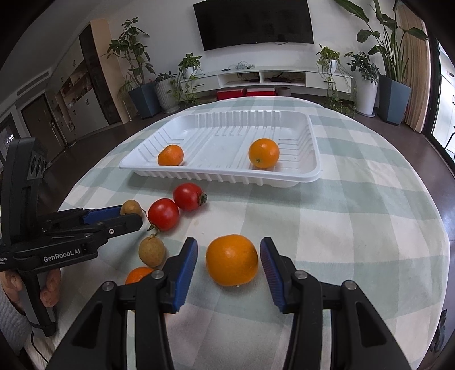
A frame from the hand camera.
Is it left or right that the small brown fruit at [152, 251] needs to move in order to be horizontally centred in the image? Right
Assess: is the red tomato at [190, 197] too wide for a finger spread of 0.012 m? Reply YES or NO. YES
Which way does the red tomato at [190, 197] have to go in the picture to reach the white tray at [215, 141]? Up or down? Up
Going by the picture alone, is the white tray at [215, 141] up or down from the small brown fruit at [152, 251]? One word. Up
